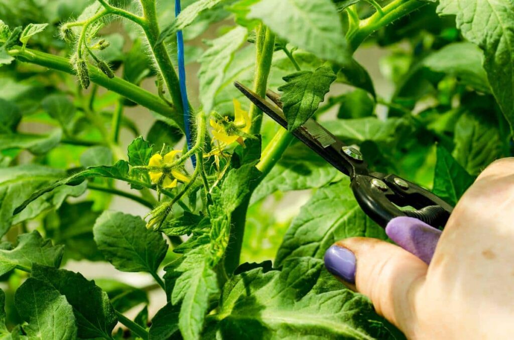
Query: Estimate how far the green stem located at [254, 129] lies from the thick main stem located at [262, 75] in the physical scene. (in m)
Result: approximately 0.024 m
Query: Could you tell me the width of the black metal blade located at [307, 134] (m)?
Result: approximately 0.010 m
Query: What would the black metal blade located at [307, 134] measure tip to tip (m)?
Result: approximately 0.068 m
